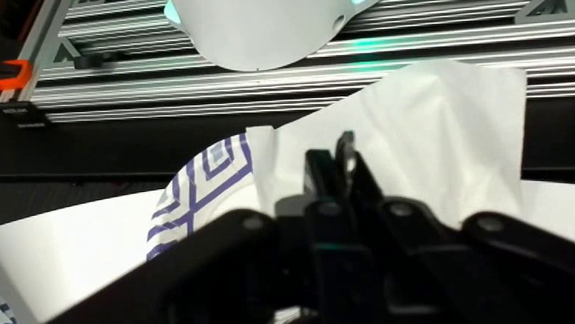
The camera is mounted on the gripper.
Question: Estimate the distance from the camera to the utensil at pixel <345, 159>.
Answer: The utensil at pixel <345, 159> lies at roughly 161 millimetres from the camera.

Question: In this picture, how far from the camera is the spot at <466, 58>?
Answer: Relative to the camera, the spot at <466, 58> sits at a depth of 371 millimetres.

Question: Guess how far the spot at <468, 213> is from the lens.
Answer: From where the picture was taken, the spot at <468, 213> is about 350 millimetres away.

Question: What's the distance between the utensil at pixel <345, 159> and the spot at <343, 232>?
Answer: From the utensil at pixel <345, 159> to the spot at <343, 232> it is 44 millimetres.

